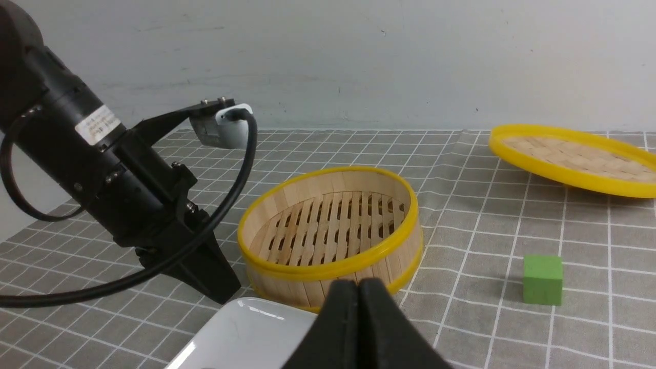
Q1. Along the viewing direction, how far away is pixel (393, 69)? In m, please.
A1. Somewhere near 0.860 meters.

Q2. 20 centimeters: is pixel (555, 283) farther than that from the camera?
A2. Yes.

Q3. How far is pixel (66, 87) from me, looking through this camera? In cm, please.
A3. I'd say 28.0 centimeters.

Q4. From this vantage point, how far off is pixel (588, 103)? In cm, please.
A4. Roughly 73.7 centimeters.

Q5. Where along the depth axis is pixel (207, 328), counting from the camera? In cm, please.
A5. Somewhere near 48.8 centimeters.

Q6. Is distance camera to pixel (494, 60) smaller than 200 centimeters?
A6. Yes.

